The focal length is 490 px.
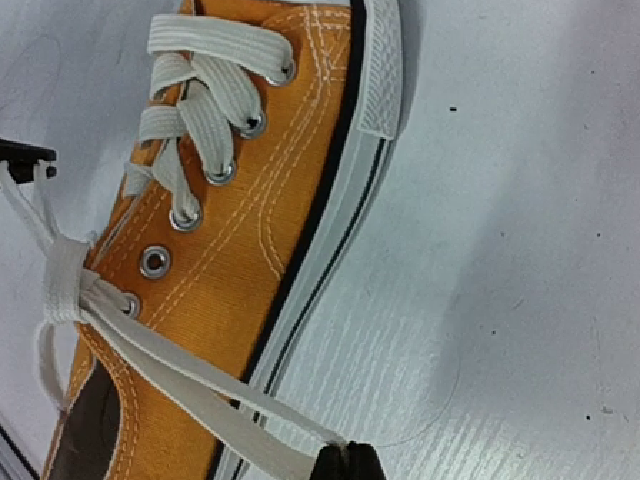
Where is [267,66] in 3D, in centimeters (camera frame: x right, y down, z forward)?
(-1.5, -4.7, 12.8)

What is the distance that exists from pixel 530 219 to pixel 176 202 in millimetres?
104

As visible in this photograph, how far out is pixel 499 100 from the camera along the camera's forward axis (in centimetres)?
14.4

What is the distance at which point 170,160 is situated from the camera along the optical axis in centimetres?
13.2

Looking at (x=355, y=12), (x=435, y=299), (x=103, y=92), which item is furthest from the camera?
(x=103, y=92)

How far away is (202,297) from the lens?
5.69 inches

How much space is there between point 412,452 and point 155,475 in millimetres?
88

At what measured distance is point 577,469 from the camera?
0.129 metres

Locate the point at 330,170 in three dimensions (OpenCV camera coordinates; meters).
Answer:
(0.003, -0.020, 0.141)

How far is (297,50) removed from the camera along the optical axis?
0.134m

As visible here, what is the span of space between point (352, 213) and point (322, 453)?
0.268ft

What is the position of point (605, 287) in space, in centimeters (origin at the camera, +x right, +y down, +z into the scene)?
(8.4, 1.5, 12.8)

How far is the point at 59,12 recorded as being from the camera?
0.879 feet

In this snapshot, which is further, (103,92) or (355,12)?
(103,92)

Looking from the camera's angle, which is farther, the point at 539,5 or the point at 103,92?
the point at 103,92

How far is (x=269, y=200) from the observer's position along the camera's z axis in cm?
14.1

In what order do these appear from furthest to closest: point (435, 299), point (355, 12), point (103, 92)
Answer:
point (103, 92), point (435, 299), point (355, 12)

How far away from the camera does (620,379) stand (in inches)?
4.91

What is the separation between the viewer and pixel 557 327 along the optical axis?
0.135 m

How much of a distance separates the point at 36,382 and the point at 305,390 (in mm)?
197

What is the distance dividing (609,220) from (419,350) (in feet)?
0.238

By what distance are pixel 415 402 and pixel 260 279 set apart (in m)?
0.065

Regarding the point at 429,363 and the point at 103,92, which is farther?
the point at 103,92
